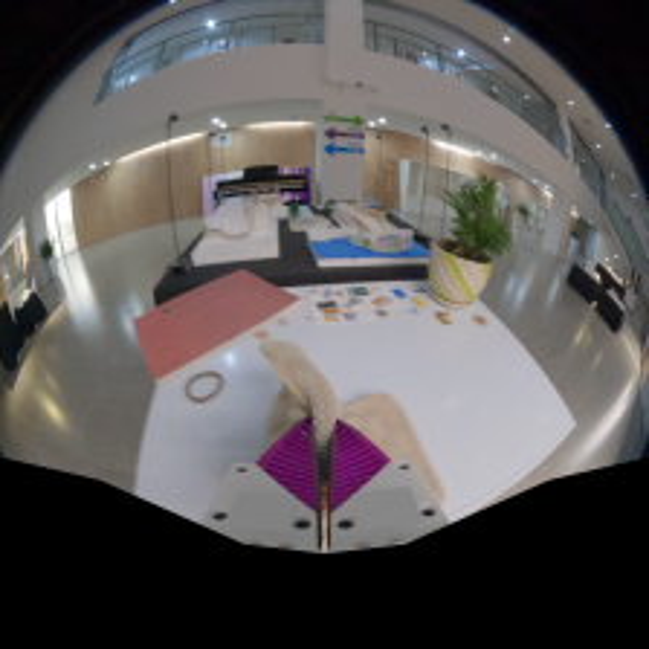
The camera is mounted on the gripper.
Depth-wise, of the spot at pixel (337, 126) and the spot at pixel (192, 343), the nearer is the spot at pixel (192, 343).
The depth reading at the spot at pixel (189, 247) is 1.027 m.
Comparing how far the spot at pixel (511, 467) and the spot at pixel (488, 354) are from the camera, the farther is the spot at pixel (488, 354).
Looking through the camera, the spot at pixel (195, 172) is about 4.297 m away.
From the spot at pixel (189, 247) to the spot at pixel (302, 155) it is 4.920 m.
